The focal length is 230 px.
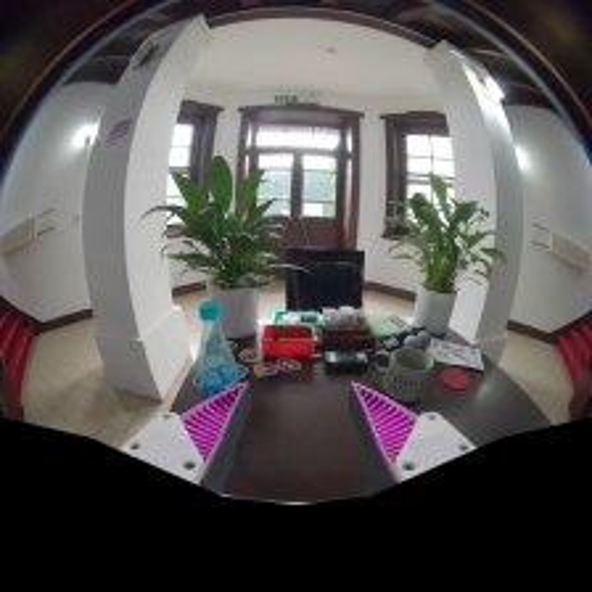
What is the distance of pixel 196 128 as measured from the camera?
272.8 centimetres

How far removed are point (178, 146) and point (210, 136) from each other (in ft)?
1.725

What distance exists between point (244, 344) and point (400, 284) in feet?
10.863

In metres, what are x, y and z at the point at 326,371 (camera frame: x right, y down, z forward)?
(0.071, 0.188, 0.542)

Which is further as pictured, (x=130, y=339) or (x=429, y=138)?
(x=429, y=138)

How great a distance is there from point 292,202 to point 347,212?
0.926m

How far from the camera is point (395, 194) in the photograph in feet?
10.071

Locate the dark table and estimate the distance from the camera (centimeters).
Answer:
(297,445), 33.1 centimeters

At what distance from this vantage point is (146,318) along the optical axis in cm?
114.9

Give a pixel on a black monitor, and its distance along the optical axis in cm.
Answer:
(326, 278), 114.4 cm

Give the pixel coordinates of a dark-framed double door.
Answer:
(297, 181)

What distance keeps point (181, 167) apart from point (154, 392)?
3.202 m

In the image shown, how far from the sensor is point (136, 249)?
1.006 meters

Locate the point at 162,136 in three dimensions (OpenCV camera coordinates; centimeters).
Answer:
(-83.7, -98.4, 97.1)

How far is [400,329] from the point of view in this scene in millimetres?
680

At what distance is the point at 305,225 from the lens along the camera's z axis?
12.155 ft

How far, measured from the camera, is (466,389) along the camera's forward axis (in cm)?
41.6

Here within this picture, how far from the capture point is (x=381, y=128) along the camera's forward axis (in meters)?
2.786

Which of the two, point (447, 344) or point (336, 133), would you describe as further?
point (336, 133)

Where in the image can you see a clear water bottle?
[215,347]

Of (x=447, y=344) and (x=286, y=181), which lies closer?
(x=447, y=344)

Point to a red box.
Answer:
[292, 339]

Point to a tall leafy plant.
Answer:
(223, 225)
